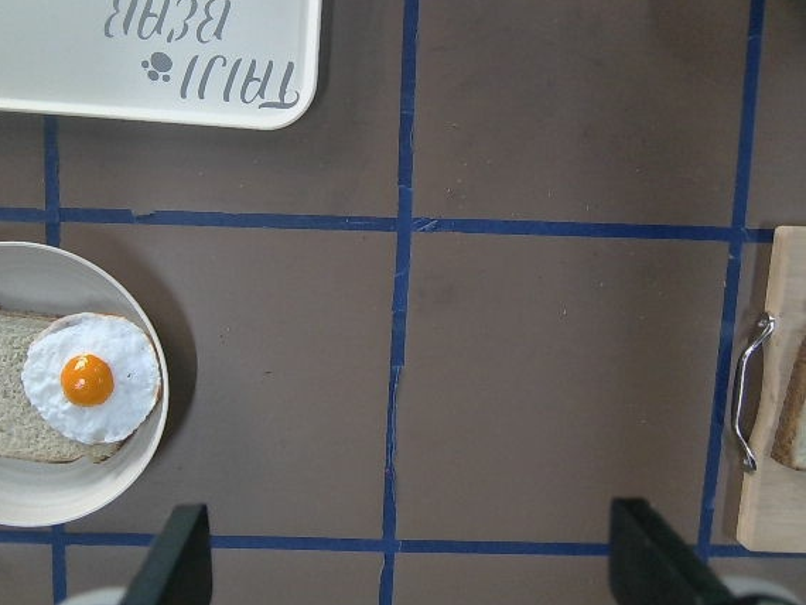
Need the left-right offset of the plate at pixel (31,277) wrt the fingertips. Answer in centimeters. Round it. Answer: Left 24 centimeters.
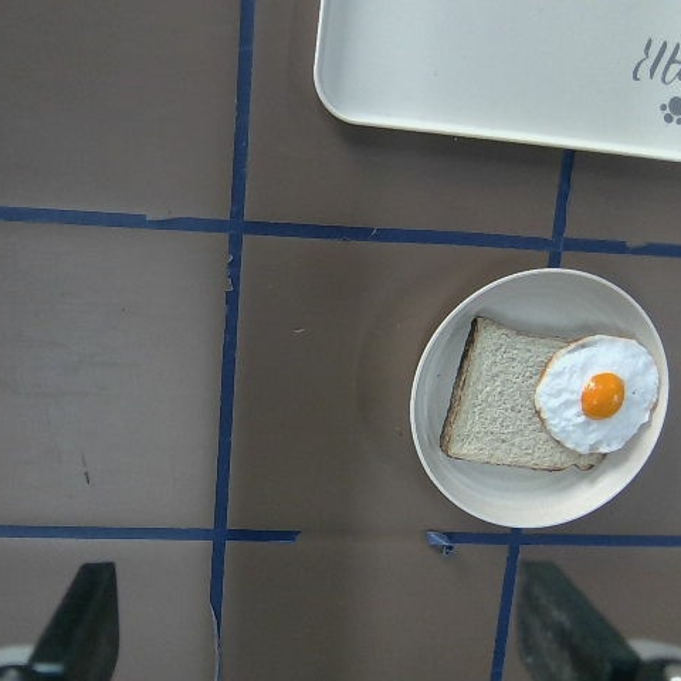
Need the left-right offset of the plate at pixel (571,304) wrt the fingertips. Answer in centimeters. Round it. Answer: Right 22 centimeters.
